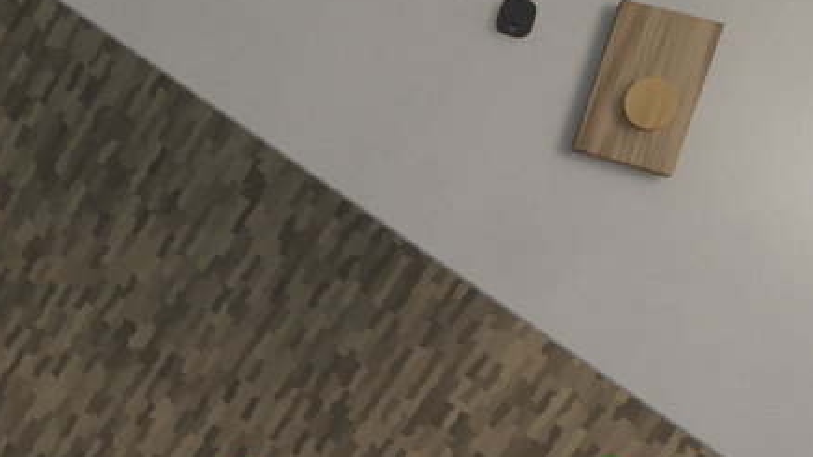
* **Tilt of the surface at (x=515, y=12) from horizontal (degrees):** 0°
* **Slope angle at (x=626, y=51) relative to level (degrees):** 0°
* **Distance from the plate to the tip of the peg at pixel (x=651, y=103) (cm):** 0.6 cm
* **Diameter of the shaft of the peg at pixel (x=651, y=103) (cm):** 2.9 cm
